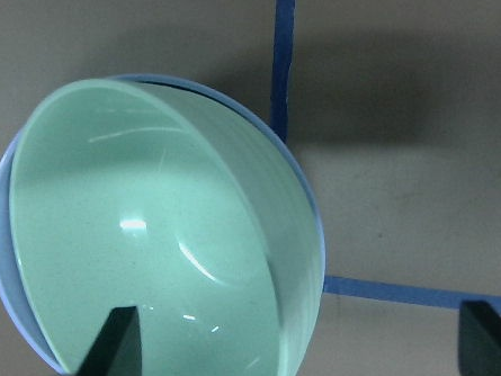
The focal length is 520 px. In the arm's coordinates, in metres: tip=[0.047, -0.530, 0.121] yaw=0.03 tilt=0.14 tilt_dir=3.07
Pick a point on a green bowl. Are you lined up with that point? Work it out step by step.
Green bowl: pixel (155, 202)
Where the gripper would land: (300, 289)
Error right in the picture ≈ -0.085 m
Error up in the picture ≈ 0.006 m
Picture right, in the arm's axes = (cos(yaw), sin(yaw)) = (cos(0.03), sin(0.03)) = (1.000, 0.030)
Picture up, in the arm's axes = (-sin(yaw), cos(yaw)) = (-0.030, 1.000)
Move = error right × picture right + error up × picture up = -0.085 × (1.000, 0.030) + 0.006 × (-0.030, 1.000) = (-0.085, 0.003) m
Goal = tip + move = (0.047, -0.530) + (-0.085, 0.003) = (-0.038, -0.527) m
Length of the move = √((-0.085)² + 0.003²) = 0.085 m
Lined up (within 0.02 m)? 0.085 ≥ 0.02, so no
